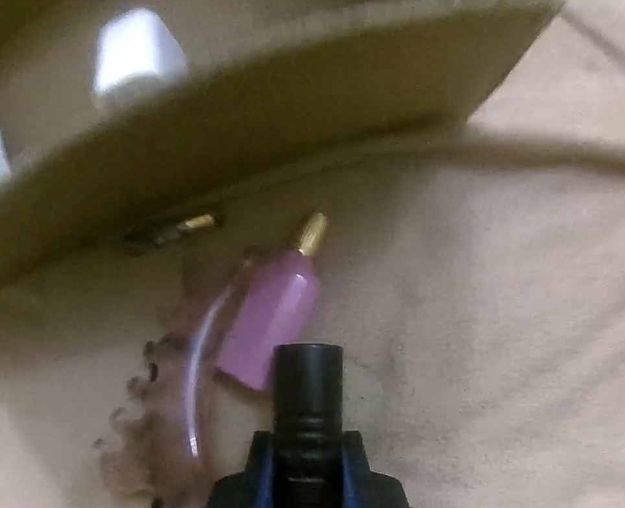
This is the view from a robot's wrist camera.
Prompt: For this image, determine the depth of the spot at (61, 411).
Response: About 13.8 cm

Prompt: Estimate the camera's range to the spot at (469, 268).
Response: About 12.9 cm

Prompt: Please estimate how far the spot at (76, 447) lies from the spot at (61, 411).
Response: About 1.8 cm

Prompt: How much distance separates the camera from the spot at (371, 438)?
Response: About 11.5 cm

